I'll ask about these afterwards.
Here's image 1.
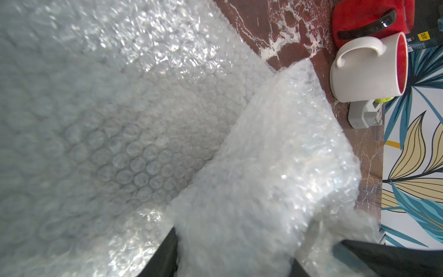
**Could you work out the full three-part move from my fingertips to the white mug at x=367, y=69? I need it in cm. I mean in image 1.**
right: 22.1 cm; up: 6.9 cm; forward: 18.9 cm

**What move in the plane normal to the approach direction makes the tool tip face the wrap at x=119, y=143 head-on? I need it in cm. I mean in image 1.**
left: 6.9 cm; up: 3.7 cm

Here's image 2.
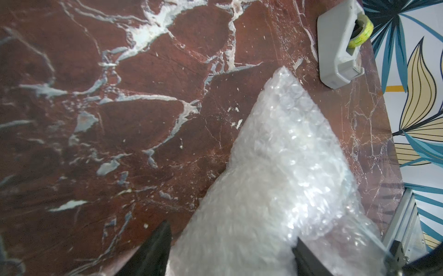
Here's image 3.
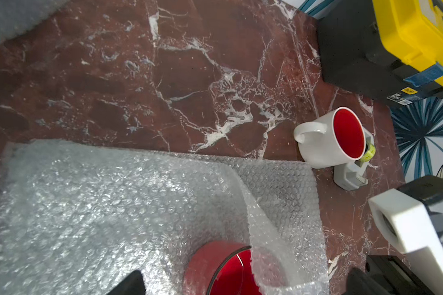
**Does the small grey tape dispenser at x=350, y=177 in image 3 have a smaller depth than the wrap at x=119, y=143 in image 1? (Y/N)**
N

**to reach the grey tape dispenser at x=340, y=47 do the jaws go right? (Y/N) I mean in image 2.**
Y

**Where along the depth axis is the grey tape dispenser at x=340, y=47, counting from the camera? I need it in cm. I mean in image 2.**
23.7 cm

